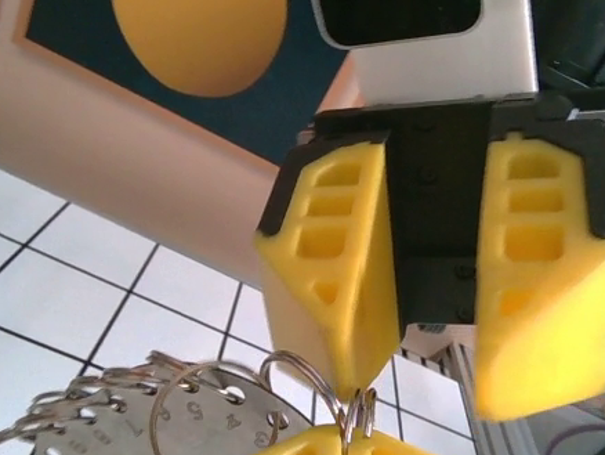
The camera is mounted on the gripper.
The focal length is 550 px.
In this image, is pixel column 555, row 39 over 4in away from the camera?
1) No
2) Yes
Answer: 2
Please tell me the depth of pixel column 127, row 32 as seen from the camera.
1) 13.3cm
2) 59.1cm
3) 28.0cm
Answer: 2
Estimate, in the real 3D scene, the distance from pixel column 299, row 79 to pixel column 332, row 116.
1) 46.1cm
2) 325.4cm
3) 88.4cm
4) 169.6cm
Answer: 1
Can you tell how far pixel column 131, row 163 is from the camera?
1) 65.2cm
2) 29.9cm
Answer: 1
